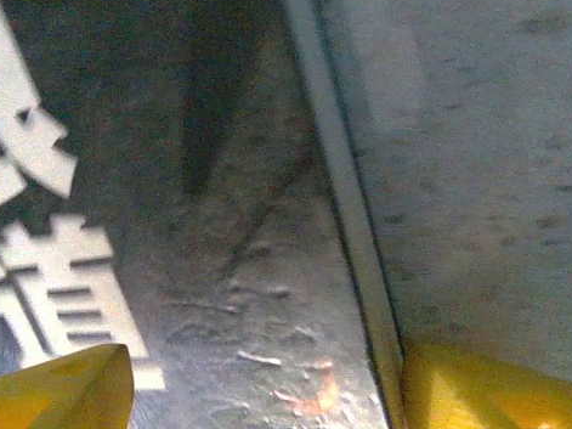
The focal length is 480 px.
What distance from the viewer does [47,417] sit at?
0.206 feet

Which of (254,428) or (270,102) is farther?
(254,428)

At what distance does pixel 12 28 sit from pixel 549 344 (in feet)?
0.359

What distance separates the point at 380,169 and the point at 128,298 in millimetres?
55

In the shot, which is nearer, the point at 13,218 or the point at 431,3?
the point at 431,3

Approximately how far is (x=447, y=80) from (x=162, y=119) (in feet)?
0.153

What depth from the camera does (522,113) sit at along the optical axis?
7.6 cm

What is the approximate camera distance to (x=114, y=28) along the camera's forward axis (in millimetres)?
71

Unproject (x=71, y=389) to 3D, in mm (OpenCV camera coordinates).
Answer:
(-32, 26, 70)

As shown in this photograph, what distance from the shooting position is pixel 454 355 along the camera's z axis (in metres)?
0.085

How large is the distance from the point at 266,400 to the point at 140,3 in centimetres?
7.3

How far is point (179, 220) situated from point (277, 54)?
3.3cm

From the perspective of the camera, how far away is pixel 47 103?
81 mm

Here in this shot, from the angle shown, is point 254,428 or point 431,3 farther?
point 254,428

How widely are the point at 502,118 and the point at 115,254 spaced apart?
0.072 meters

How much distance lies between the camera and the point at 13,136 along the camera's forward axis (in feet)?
0.286

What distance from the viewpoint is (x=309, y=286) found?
0.259 ft

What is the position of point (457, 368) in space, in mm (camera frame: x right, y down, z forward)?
(28, 25, 80)

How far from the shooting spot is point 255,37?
0.216 ft

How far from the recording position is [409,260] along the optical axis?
91mm

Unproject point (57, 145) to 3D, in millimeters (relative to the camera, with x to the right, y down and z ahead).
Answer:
(-42, -13, 84)
